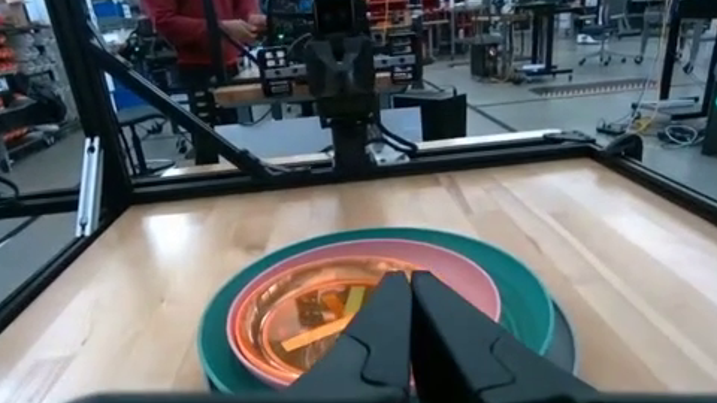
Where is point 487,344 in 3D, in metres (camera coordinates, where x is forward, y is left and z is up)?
(0.070, -0.019, -0.021)

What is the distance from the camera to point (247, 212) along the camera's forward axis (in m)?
0.656

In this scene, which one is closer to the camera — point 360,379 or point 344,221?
point 360,379

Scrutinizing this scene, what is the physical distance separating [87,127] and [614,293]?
685 mm

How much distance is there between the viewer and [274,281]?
390 millimetres

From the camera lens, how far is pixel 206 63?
6.439ft

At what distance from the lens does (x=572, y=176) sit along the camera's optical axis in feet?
2.191

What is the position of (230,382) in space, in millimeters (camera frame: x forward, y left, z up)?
(292, 78, -111)

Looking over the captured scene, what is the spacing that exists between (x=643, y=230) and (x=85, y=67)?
0.717m

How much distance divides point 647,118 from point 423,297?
4328 millimetres

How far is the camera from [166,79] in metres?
1.959

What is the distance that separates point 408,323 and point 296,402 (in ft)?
0.148

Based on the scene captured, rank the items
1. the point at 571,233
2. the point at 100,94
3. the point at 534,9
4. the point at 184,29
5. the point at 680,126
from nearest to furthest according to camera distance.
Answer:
the point at 571,233 < the point at 100,94 < the point at 184,29 < the point at 680,126 < the point at 534,9

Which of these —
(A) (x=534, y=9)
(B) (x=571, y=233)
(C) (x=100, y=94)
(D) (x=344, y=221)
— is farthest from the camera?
(A) (x=534, y=9)

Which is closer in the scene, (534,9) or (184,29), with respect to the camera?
(184,29)

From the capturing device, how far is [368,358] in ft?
0.216

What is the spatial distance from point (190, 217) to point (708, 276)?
1.921 feet

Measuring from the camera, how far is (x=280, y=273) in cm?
39.9

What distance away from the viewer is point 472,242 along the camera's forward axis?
1.377 ft

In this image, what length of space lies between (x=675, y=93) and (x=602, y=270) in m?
4.586

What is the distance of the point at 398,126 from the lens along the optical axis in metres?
1.862

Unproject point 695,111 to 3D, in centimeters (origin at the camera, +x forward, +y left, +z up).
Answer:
(369.8, -256.8, 68.7)

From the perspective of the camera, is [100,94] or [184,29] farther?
[184,29]
